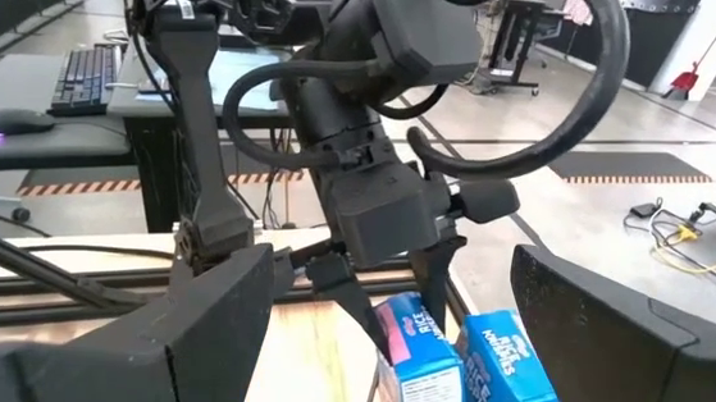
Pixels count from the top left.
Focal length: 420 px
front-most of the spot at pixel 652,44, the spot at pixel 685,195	the spot at pixel 685,195
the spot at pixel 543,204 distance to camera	8.9 ft
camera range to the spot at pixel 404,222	0.7 ft
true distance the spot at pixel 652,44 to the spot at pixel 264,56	20.0 ft
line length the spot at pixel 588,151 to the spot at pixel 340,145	12.8 ft
